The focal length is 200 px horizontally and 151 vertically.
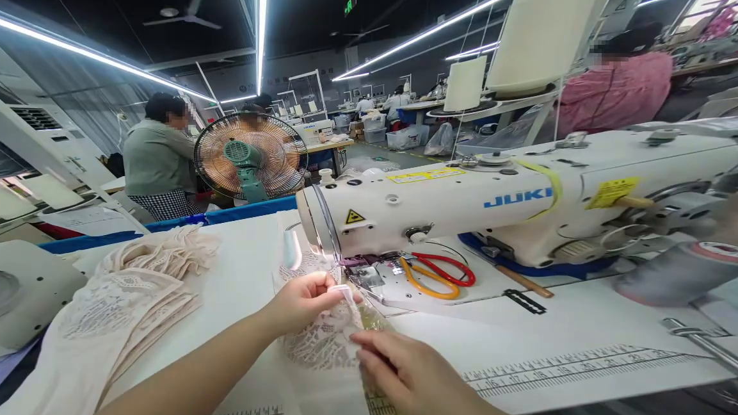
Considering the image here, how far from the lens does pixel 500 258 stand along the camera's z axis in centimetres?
41.4

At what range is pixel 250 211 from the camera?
2.137ft

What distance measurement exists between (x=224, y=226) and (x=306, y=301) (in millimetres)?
484

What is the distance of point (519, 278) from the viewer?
1.311ft

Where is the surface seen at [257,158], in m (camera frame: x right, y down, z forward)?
(-0.502, -0.304, 0.819)

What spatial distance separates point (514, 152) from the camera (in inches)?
12.75

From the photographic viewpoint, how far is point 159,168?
862 mm

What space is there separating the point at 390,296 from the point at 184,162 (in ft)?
4.753

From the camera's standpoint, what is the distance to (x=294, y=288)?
0.234 metres

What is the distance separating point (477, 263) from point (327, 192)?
1.097 ft

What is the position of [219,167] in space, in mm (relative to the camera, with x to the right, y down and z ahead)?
(-648, -236, 740)

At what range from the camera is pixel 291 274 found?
0.359m

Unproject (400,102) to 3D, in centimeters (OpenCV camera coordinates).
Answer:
(56.0, -269.8, 421.9)

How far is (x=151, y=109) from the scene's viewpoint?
0.789 meters

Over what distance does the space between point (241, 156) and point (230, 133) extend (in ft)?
1.271

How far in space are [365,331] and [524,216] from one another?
245 millimetres

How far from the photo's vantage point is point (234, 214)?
63.3cm
